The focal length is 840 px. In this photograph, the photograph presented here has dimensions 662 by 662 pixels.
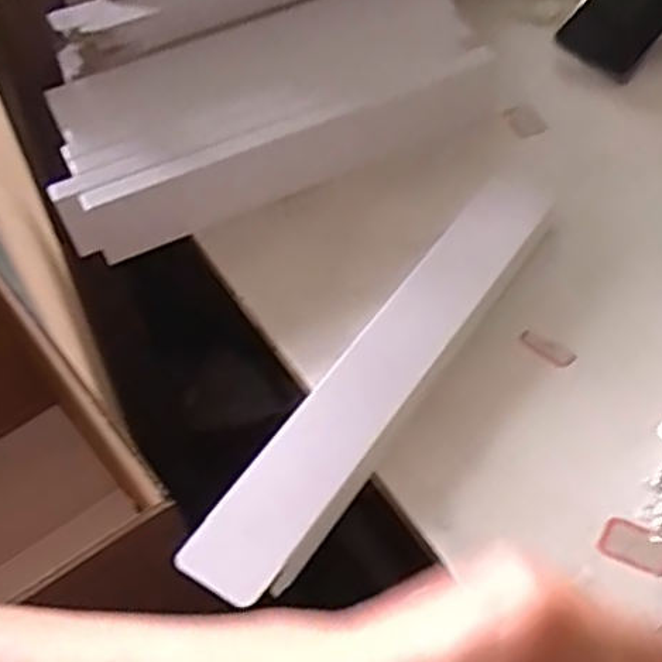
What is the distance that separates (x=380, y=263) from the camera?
588mm

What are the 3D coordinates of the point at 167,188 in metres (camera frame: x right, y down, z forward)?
(-0.107, -0.093, 0.569)

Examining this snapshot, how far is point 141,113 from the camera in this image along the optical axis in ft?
1.976

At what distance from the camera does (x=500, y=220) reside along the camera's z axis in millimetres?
543

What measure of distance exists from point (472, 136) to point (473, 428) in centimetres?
25.4

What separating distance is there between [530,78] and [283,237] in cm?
23.4

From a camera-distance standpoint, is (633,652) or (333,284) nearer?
(633,652)

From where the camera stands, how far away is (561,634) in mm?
236

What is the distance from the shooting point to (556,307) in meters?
0.519

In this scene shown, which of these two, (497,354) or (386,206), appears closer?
(497,354)

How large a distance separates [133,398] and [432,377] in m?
0.685

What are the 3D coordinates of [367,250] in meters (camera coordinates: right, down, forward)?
(0.026, -0.056, 0.595)

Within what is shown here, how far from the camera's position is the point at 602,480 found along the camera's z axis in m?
0.442

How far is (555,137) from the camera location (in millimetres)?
628

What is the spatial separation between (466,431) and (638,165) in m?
0.262

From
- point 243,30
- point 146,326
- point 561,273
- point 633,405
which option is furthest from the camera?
point 146,326

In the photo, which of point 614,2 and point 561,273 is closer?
point 561,273

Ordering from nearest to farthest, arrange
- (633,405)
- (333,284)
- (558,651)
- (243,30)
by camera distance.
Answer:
(558,651) → (633,405) → (333,284) → (243,30)

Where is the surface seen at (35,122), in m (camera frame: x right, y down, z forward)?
(-0.247, -0.174, 0.734)

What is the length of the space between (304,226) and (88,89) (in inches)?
7.42

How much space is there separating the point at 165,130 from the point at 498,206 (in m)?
0.233

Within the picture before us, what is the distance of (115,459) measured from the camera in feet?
3.617

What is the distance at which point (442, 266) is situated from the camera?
527 mm
